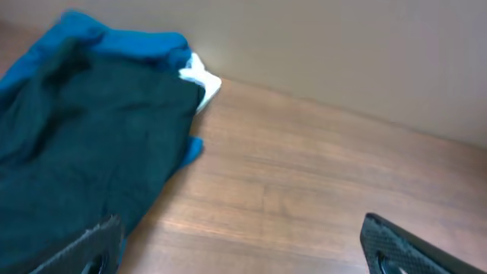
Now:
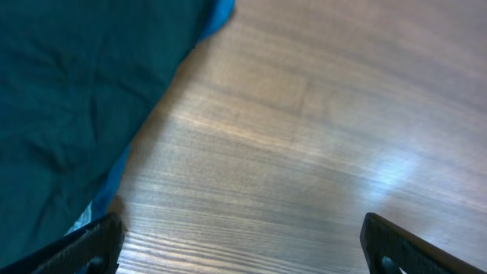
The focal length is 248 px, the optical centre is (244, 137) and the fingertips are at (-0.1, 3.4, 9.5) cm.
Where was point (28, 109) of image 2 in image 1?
[59, 209]
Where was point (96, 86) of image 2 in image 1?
[107, 195]
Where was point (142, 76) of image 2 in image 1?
[139, 187]
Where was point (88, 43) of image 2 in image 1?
[105, 169]
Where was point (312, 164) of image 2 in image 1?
[283, 251]
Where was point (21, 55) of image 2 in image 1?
[62, 176]
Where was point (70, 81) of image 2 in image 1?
[90, 192]
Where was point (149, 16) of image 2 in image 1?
[146, 152]
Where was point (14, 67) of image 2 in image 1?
[57, 183]
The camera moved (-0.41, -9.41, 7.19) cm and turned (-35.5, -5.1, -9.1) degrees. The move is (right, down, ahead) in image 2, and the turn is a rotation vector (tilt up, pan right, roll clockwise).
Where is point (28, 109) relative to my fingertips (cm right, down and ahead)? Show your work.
Match in image 1: (59, 209)
Lens distortion: small
Corrected for the turn = (59, 209) rotated by (35.5, 5.1, 9.1) degrees = (87, 22)
Parallax in y = 22 − 109 = -87 px
Pixels from centre = 22 − 137 = -115 px
Depth = (focal length × move down − pixels from centre × move ahead) / parallax = (248 × (-9.41) − (-115) × 7.19) / (-87) = (-2333.68 − (-826.85)) / (-87) = -1506.83 / (-87) = 17.3 cm
Right of the camera ≈ -15.3 cm
Down from the camera ≈ -2.0 cm
Offset = (right, down, depth) − fingertips = (-15.3, -2.0, 17.3) − (-0.1, 3.4, 9.5) = (-15.2, -5.4, 7.8) cm
Between the fingers? no
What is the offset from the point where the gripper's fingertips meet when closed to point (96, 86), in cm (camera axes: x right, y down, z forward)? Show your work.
Match in image 1: (107, 195)
Lens distortion: small
Corrected for the turn = (107, 195) rotated by (35.5, 5.1, 9.1) degrees = (131, 14)
Parallax in y = 14 − 86 = -72 px
Pixels from centre = 14 − 137 = -123 px
Depth = (focal length × move down − pixels from centre × move ahead) / parallax = (248 × (-9.41) − (-123) × 7.19) / (-72) = (-2333.68 − (-884.37)) / (-72) = -1449.31 / (-72) = 20.1 cm
Right of the camera = (x − centre x) × depth / focal length = (96 − 244) × 20.1 / 248 = -12.0 cm
Down from the camera = (y − centre y) × depth / focal length = (86 − 137) × 20.1 / 248 = -4.1 cm
Offset = (right, down, depth) − fingertips = (-12.0, -4.1, 20.1) − (-0.1, 3.4, 9.5) = (-11.9, -7.5, 10.6) cm
Between the fingers? no
